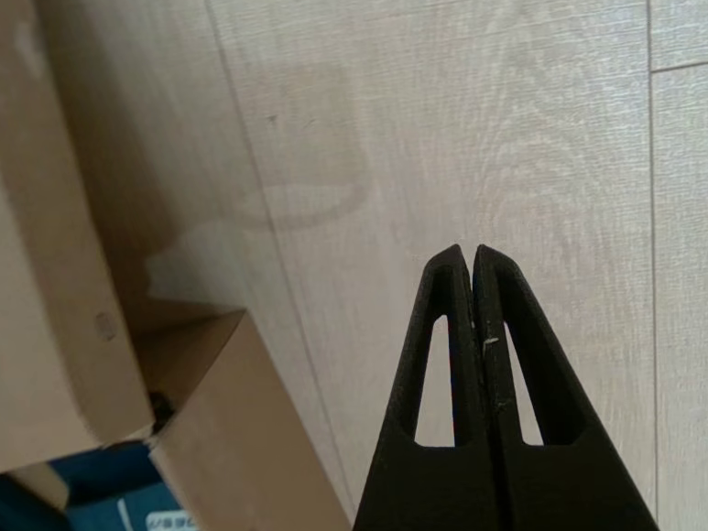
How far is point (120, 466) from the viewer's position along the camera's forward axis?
0.352 meters

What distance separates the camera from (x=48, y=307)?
0.761 ft

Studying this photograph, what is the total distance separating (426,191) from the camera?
0.341 metres

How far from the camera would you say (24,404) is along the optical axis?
0.236 m

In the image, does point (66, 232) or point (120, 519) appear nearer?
point (66, 232)

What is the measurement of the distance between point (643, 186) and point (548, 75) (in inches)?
3.34

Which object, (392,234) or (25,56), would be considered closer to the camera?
(25,56)

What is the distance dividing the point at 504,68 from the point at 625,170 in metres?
0.091

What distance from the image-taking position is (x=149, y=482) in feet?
1.145

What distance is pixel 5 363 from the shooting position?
23.5 centimetres

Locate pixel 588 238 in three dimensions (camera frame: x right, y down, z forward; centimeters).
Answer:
(14.0, -1.6, 33.9)

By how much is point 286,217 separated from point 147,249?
8.8 cm

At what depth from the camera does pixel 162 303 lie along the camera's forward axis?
15.15 inches

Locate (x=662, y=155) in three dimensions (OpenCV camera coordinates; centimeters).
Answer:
(17.4, -6.3, 31.7)

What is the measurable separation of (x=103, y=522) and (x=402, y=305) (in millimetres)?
216

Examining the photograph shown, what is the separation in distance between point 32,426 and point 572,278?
0.284 metres

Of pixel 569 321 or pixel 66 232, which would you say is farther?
pixel 569 321

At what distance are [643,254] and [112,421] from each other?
293 millimetres

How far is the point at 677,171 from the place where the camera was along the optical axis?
1.047 ft

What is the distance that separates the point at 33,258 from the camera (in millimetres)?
231

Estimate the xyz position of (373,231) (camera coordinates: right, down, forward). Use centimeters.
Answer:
(1.3, -2.0, 35.3)
